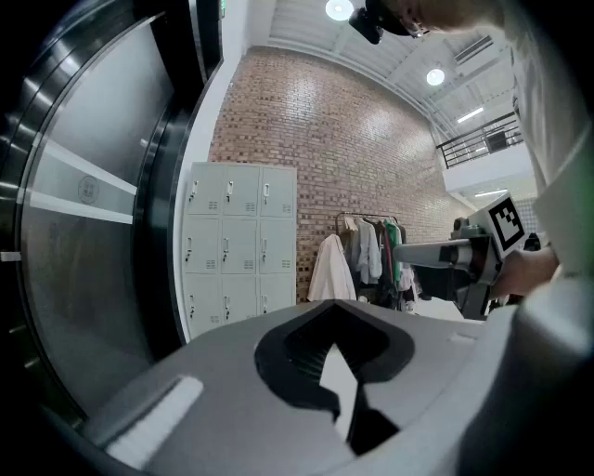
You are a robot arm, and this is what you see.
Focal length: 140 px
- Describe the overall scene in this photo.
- This is a wide, fisheye view of an indoor space with a high ceiling and a tall patterned wall. There is storage furniture and a rack of hanging clothes in the background, and a glass door on the left. On the right, a person's hand is near a hand-held device with a black-and-white square marker.
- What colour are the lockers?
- The lockers are pale grey.
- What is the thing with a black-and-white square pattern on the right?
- A visual marker on a hand-held device
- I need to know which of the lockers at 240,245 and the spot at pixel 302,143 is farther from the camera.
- The spot at pixel 302,143
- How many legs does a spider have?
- Eight
